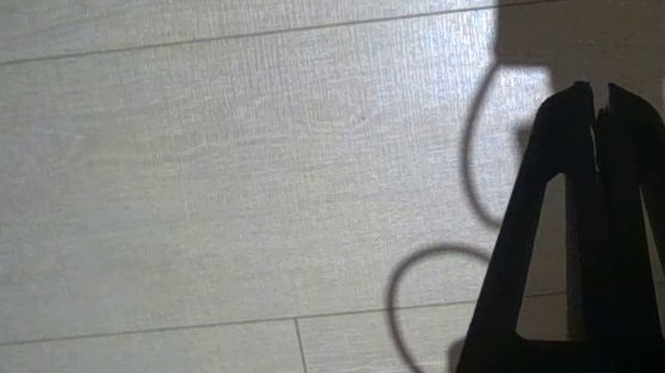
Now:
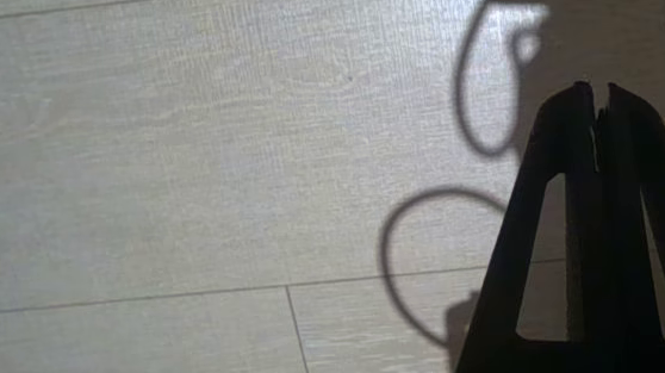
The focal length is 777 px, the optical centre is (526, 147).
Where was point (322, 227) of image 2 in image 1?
[331, 260]
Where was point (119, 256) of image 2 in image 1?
[136, 288]
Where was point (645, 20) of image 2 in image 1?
[636, 65]
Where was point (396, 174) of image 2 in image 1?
[403, 209]
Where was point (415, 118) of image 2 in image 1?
[422, 156]
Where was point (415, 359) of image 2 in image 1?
out of view
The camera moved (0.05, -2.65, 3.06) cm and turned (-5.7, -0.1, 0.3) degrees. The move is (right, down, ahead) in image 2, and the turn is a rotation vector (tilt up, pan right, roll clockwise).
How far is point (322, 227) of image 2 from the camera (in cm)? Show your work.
In image 1: (331, 260)
Lens distortion: small
Corrected for the turn = (331, 260) rotated by (5.7, 0.1, -0.3) degrees = (335, 183)
Shift in y = 183 - 227 = -44 px
Pixels from centre = 183 - 147 = 36 px
Depth = (focal length * move down - pixels from centre * move ahead) / shift = (777 * (-2.65) - 36 * 3.06) / (-44) = (-2059.05 - 110.16) / (-44) = -2169.21 / (-44) = 49.3 cm
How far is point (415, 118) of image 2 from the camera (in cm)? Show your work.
In image 1: (422, 156)
Lens distortion: small
Corrected for the turn = (422, 156) rotated by (5.7, 0.1, -0.3) degrees = (423, 79)
Shift in y = 79 - 118 = -39 px
Pixels from centre = 79 - 147 = -68 px
Depth = (focal length * move down - pixels from centre * move ahead) / shift = (777 * (-2.65) - (-68) * 3.06) / (-39) = (-2059.05 - (-208.08)) / (-39) = -1850.97 / (-39) = 47.5 cm
